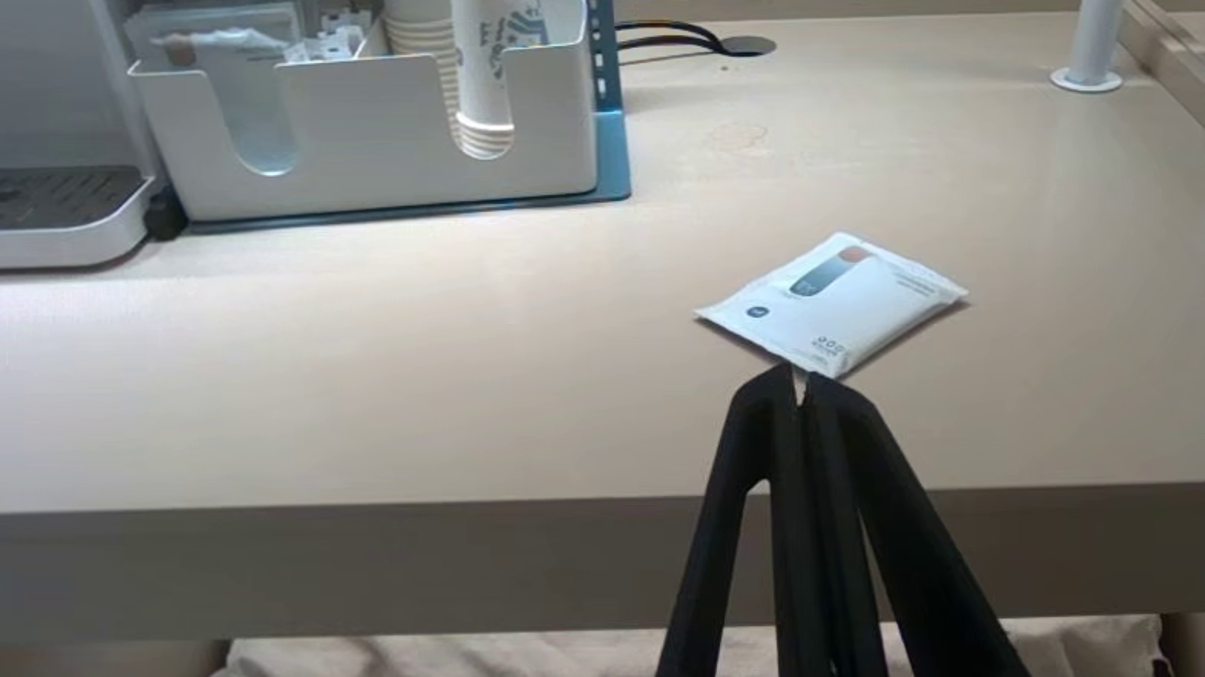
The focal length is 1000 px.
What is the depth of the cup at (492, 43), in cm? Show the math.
Actual span ≈ 5.4 cm
Edges: (458, 47), (545, 39)
Span in the image = √((545 − 458)² + (47 − 39)²) = 87 px
Distance = focal length × actual span ÷ span in the image = 1000 × 5.4 ÷ 87 = 62.1 cm
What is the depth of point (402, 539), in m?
0.468
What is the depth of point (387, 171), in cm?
65.6
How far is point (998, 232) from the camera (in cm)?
63.3
